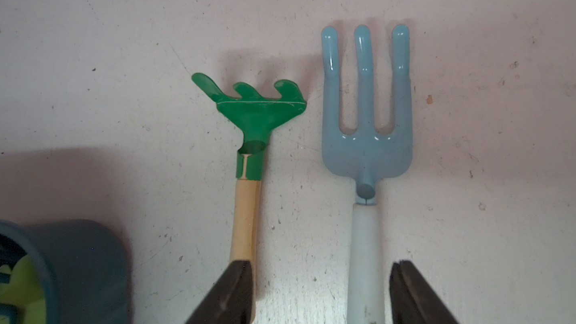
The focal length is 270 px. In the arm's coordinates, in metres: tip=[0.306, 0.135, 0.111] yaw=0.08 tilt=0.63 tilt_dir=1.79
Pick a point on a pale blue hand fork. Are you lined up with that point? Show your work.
Pale blue hand fork: at (367, 156)
Where the gripper would land if lowered straight down: (345, 222)
Gap right in the image ≈ 0.017 m
Gap up in the image ≈ 0.044 m
Image right, in the arm's axes = (cos(yaw), sin(yaw)) = (cos(0.08), sin(0.08)) = (0.997, 0.080)
Image up, in the arm's axes = (-sin(yaw), cos(yaw)) = (-0.080, 0.997)
Move = gap right × image right + gap up × image up = 0.017 × (0.997, 0.080) + 0.044 × (-0.080, 0.997) = (0.013, 0.045) m
Target = tip + move = (0.306, 0.135) + (0.013, 0.045) = (0.319, 0.180) m
Length of the move = √(0.013² + 0.045²) = 0.047 m
Lined up (within 0.02 m)? 0.047 ≥ 0.02, so no
